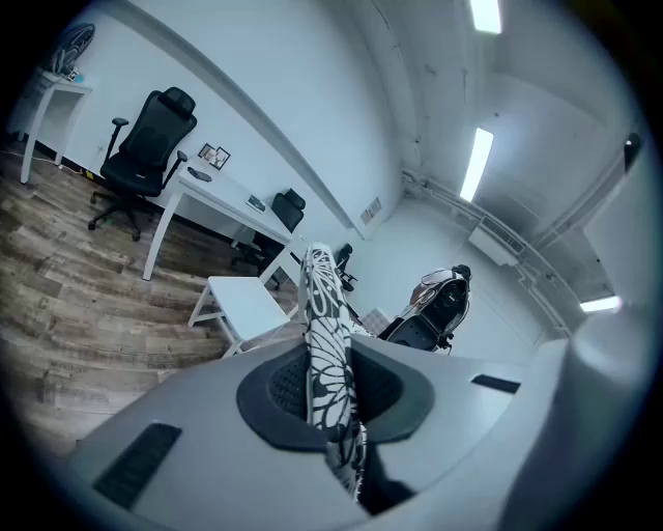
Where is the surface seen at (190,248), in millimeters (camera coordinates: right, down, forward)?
(-1347, -160, 1193)

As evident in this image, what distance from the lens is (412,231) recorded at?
303.5 centimetres

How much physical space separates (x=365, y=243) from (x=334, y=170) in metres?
1.833

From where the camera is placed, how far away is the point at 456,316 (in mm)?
952

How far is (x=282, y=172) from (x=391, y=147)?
1.910 m

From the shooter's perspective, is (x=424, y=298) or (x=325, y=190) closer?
(x=424, y=298)

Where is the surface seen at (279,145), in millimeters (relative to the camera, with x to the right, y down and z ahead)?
(-559, -1287, 1400)

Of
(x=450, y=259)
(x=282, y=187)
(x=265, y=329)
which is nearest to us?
(x=265, y=329)

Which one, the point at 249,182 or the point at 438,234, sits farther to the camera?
the point at 438,234

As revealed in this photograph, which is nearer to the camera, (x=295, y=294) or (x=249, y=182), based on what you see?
(x=249, y=182)

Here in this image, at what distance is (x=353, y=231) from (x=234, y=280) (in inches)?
102.25

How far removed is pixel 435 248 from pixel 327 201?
225.2cm

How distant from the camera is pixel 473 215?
81.47 inches

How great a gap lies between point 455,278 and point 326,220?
1.987 m

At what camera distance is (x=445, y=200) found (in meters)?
2.391

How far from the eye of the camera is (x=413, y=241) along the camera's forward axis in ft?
9.763

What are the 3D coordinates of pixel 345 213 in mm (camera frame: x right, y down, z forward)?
(240, -876, 2550)

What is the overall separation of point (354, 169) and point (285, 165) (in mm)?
1057

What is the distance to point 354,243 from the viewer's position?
333.3cm

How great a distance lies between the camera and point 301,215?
2015 mm

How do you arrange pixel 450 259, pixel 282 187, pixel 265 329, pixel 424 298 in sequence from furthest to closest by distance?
1. pixel 450 259
2. pixel 282 187
3. pixel 424 298
4. pixel 265 329

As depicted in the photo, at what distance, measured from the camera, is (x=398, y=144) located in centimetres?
223.0

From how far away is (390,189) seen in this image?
2.851m
